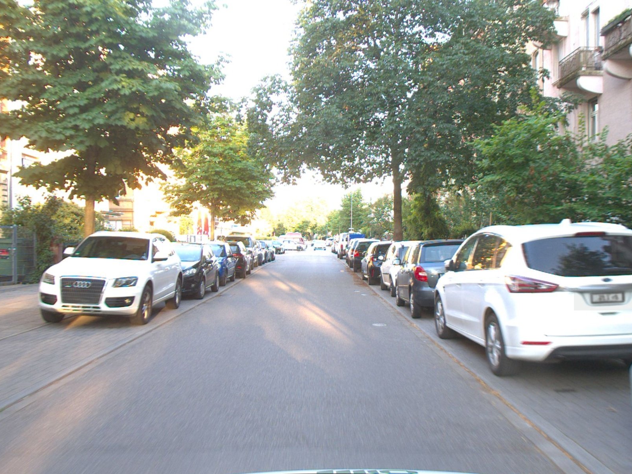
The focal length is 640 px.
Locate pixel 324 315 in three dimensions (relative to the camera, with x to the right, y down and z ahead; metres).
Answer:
(0.18, 1.55, 13.24)

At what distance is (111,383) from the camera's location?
7090mm

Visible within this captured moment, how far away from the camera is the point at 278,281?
24.5m

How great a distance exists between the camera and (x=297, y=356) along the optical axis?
8.34 meters

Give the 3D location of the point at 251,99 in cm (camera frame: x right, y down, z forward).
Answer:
(-259, -529, 2587)

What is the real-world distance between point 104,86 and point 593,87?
764 inches

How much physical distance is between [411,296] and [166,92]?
6.36m

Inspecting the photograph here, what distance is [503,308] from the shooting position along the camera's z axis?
696cm

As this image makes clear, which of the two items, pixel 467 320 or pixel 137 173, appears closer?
pixel 467 320

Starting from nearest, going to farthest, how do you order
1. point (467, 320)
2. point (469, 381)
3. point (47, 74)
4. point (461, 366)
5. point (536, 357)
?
point (536, 357) → point (469, 381) → point (461, 366) → point (467, 320) → point (47, 74)

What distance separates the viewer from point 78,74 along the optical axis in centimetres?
1521

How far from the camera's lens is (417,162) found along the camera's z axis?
72.8 ft

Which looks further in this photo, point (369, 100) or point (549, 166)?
point (369, 100)

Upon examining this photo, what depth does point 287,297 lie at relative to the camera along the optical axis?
17711mm

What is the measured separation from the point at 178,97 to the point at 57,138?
3070 millimetres

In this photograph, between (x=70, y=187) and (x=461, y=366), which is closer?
(x=461, y=366)

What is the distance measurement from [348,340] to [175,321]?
447 centimetres

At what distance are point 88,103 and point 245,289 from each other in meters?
8.73

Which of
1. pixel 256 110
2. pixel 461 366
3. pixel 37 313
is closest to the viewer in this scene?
pixel 461 366

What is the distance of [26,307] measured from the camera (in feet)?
47.7

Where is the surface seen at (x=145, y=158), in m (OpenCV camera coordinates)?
(-4.76, -2.07, 17.91)

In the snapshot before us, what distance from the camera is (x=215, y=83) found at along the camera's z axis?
50.2 ft

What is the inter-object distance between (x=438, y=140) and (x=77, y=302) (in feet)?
47.6
